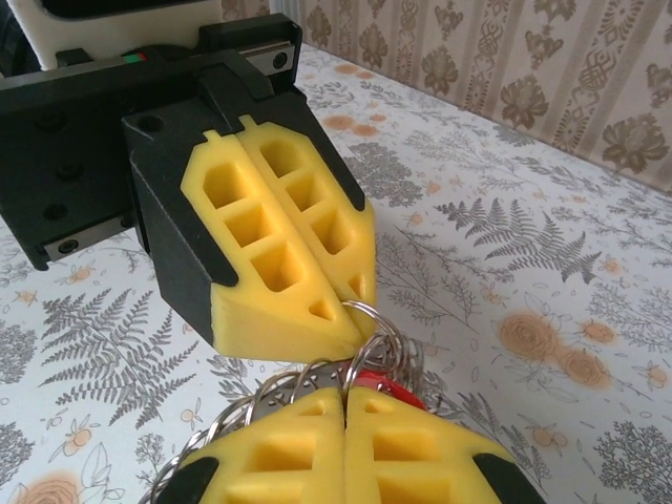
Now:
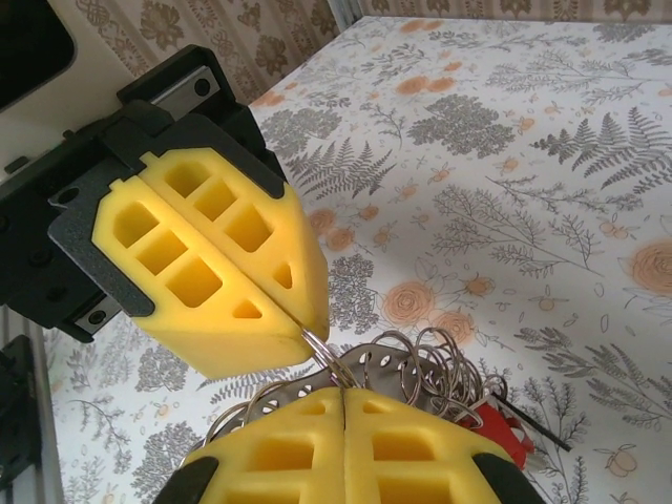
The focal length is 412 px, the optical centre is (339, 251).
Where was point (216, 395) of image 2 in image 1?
[66, 395]
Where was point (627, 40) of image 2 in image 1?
[516, 145]
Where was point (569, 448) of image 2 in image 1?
hidden
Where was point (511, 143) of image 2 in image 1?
[419, 201]
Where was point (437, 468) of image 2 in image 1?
on the gripper
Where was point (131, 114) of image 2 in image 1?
moved
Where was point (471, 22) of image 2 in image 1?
[399, 85]
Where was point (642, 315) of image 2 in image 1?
[503, 372]
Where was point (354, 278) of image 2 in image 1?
hidden
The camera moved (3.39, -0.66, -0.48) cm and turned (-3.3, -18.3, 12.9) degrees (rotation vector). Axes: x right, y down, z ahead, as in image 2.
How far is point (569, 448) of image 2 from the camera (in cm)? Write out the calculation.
Match in image 1: hidden, so can't triangulate
Depth ≈ 22.1 cm
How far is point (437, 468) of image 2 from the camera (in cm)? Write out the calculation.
Match in image 1: it moves with the camera, so can't triangulate
Depth ≈ 6.0 cm
